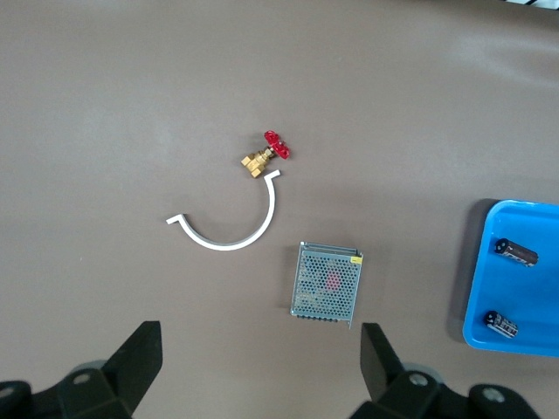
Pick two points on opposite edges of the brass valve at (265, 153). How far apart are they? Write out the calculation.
True size ~ 6.8 cm
Edge pixels: (247, 168), (281, 141)
Size in pixels = sqrt((281 - 247)**2 + (168 - 141)**2) = 43 px
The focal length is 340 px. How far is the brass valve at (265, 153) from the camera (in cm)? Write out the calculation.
Depth = focal length * true size / size in pixels = 340 * 6.8 / 43 = 53.8 cm
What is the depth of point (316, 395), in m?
0.620
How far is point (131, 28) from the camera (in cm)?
52.4
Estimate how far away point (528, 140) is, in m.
0.571
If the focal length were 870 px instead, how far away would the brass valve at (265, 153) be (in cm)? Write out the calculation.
Depth = focal length * true size / size in pixels = 870 * 6.8 / 43 = 137.6 cm
